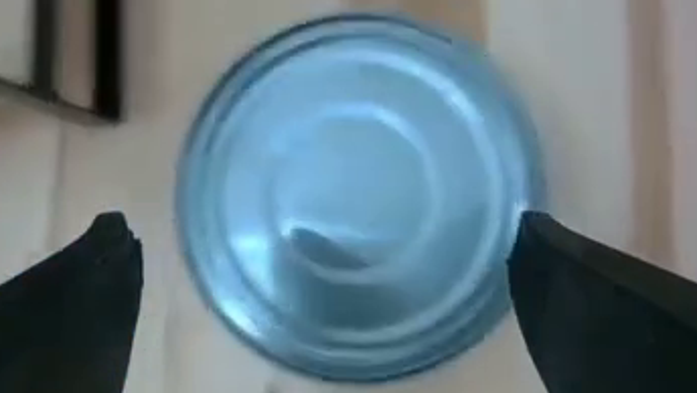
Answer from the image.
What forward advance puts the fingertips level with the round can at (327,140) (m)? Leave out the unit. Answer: 0.076
